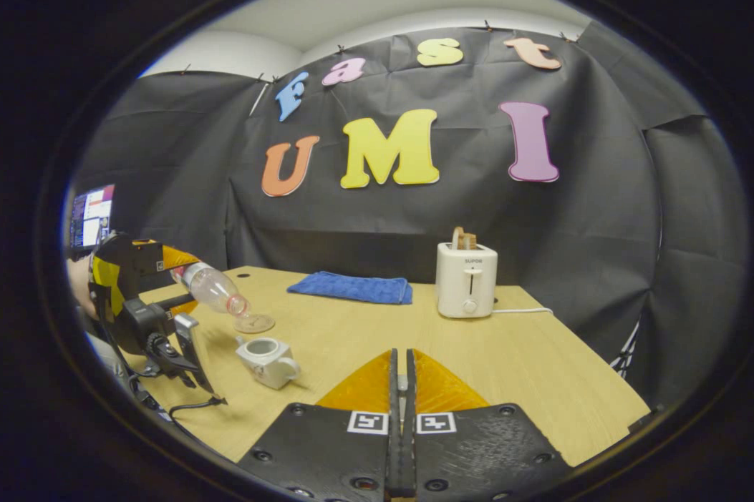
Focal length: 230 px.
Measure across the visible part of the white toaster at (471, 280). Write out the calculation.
Physical span ≈ 12.9 cm
Endpoints: (435, 279), (494, 282)
Apparent span = sqrt((494 - 435)^2 + (282 - 279)^2) = 59 px
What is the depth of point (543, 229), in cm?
57.8
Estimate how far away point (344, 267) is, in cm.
79.5
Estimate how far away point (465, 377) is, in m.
0.26
